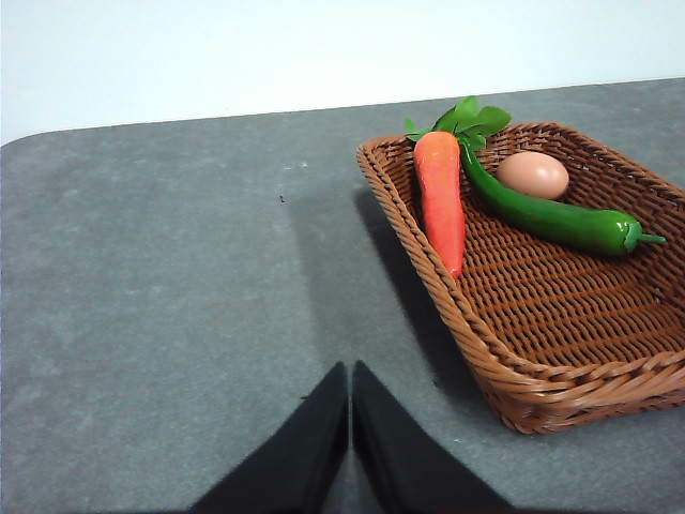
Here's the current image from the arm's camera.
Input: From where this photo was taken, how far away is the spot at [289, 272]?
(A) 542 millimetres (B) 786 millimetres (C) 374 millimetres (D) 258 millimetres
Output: C
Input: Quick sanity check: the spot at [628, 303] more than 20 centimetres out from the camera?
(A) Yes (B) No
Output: A
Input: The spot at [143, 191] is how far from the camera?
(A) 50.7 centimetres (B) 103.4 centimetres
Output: A
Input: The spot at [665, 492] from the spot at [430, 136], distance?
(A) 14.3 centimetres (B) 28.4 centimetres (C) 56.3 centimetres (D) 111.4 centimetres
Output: B
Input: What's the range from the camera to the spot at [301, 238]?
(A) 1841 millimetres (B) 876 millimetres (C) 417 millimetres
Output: C
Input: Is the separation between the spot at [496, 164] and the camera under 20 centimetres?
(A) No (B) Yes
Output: A
